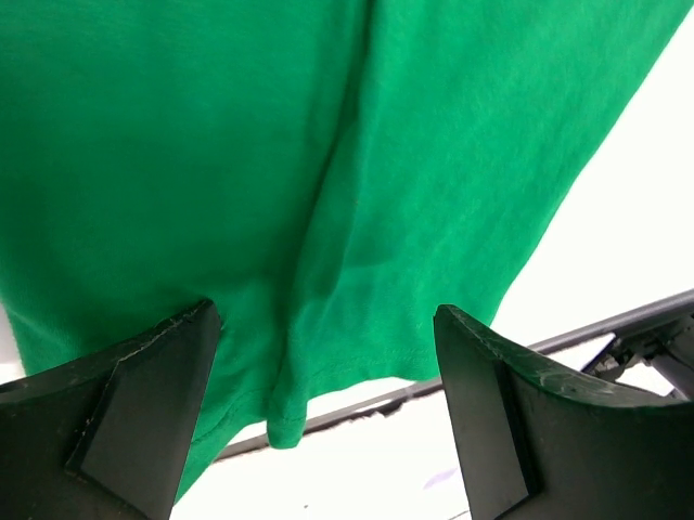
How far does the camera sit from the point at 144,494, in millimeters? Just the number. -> 97
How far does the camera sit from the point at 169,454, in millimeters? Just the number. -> 111
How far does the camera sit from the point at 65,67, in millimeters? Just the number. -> 88
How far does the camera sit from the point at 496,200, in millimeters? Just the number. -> 172
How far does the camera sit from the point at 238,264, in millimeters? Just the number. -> 138
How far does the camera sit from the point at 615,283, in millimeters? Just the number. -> 290
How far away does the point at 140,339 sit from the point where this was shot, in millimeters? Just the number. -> 107
